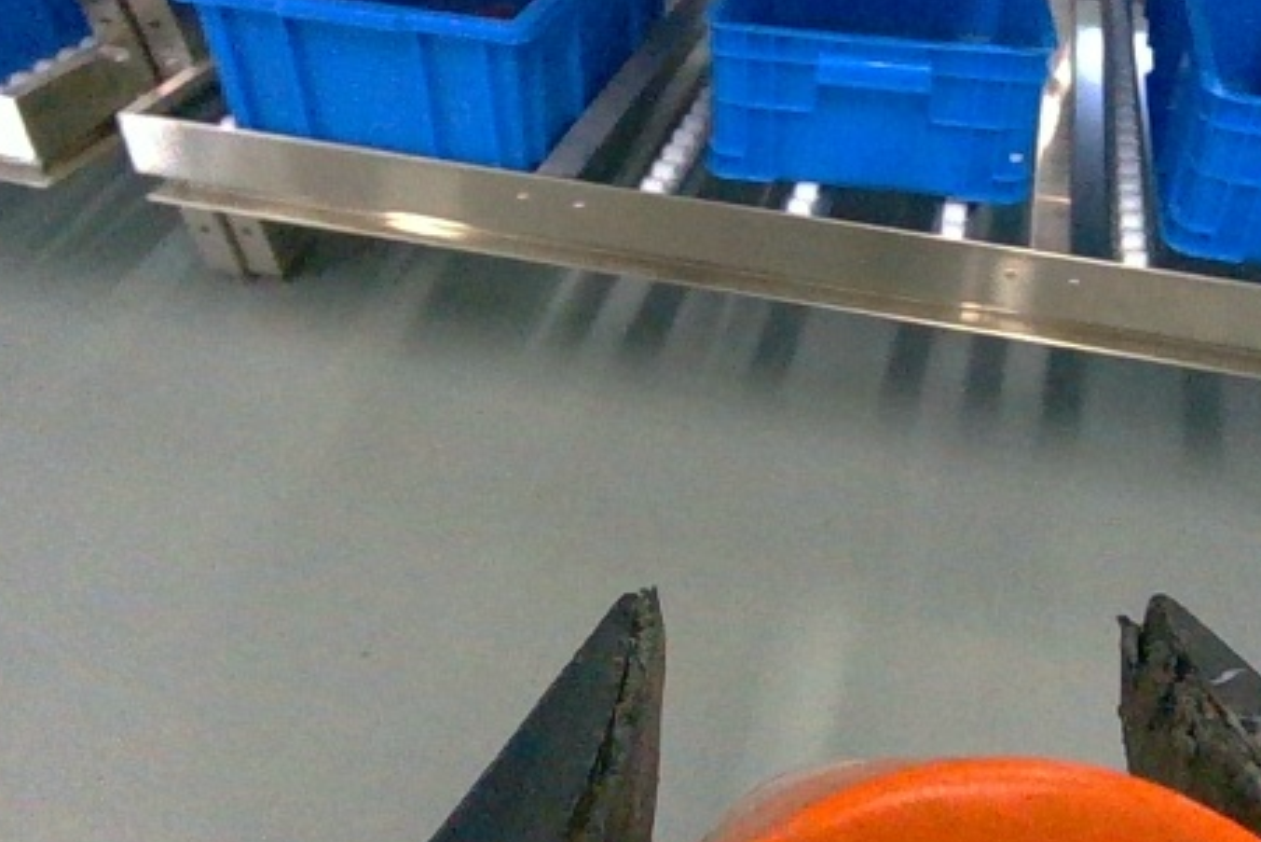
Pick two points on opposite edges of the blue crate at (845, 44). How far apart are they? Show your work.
Actual size: about 30.6 cm
Edge pixels: (712, 34), (1050, 60)
Size in the image = sqrt((1050 - 712)^2 + (60 - 34)^2) = 339 px
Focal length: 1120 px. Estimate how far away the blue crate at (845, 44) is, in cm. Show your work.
Distance = focal length * actual size / size in the image = 1120 * 30.6 / 339 = 101.1 cm
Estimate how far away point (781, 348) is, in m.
1.424
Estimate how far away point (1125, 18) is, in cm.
151.5
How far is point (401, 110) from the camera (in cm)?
107.2
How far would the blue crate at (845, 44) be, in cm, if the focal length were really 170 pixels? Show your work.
Distance = focal length * actual size / size in the image = 170 * 30.6 / 339 = 15.3 cm
